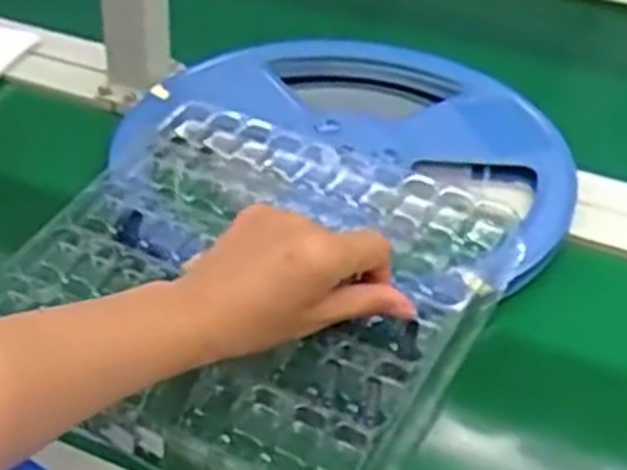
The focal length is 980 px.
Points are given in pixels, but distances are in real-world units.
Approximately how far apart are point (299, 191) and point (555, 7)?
1.692 feet

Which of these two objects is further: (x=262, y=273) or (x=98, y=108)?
(x=98, y=108)

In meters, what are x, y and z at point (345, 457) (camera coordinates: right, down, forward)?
(0.016, 0.112, 0.487)

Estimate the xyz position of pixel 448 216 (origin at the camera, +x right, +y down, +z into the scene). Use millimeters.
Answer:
(85, -12, 622)

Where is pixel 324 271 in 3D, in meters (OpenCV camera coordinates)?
(0.005, 0.019, 0.507)

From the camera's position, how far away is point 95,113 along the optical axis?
780 mm

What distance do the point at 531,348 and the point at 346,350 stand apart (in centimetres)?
14.1

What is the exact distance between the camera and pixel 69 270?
0.577m

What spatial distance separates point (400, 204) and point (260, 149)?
0.105 m

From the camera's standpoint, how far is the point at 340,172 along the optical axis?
0.642m

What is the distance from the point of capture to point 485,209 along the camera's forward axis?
2.048ft

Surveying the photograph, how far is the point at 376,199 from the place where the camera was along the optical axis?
0.637 m

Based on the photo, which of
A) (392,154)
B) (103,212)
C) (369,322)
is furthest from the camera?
(392,154)

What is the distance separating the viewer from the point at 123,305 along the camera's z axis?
0.476m

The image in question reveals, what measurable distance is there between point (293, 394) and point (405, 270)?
0.129 m

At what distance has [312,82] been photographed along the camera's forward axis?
81.1 cm

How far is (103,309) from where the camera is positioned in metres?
0.467

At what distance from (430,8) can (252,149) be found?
1.478ft

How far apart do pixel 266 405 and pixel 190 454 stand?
1.90 inches

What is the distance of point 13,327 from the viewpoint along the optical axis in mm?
421

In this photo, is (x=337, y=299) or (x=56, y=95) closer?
(x=337, y=299)

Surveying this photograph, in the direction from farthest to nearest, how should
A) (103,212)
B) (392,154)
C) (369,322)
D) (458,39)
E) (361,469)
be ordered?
(458,39), (392,154), (103,212), (369,322), (361,469)

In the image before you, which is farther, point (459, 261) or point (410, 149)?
point (410, 149)
